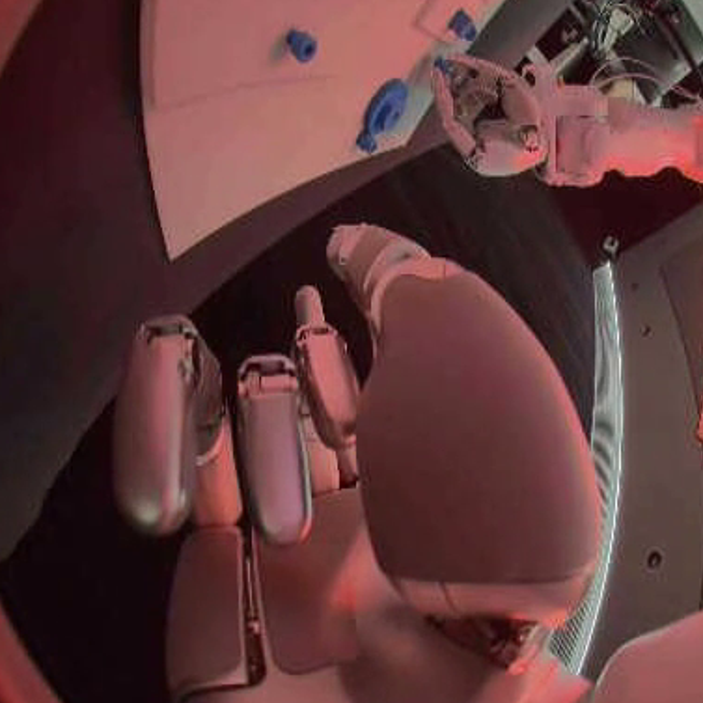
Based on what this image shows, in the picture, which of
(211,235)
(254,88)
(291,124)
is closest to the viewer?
(254,88)

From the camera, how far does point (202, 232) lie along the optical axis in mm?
190

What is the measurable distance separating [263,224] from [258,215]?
0.02 m

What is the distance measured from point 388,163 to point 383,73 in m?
0.25

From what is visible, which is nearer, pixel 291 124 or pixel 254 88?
pixel 254 88

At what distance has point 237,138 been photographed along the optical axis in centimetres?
14.1

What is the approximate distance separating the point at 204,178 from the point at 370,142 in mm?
200

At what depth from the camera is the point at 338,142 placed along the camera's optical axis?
244mm

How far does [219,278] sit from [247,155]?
149 millimetres

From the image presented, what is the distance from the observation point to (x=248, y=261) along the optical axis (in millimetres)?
306

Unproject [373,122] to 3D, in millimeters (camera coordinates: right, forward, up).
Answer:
(21, 237, 206)

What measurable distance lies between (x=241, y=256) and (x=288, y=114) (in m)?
0.16

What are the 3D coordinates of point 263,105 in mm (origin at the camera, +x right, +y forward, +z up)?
(-62, 132, 129)

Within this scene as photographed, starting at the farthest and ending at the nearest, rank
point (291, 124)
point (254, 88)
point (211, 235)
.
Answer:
point (211, 235) → point (291, 124) → point (254, 88)

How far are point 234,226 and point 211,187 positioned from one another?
83mm

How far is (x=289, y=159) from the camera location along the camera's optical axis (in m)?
0.21

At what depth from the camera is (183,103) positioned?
88mm

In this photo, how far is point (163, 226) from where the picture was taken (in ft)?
0.49

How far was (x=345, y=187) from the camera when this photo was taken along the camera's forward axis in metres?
0.37

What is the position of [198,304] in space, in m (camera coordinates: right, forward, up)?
(-0.180, 0.266, 0.042)

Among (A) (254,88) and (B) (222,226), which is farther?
(B) (222,226)

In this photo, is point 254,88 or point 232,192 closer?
point 254,88

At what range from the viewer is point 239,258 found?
0.940 ft
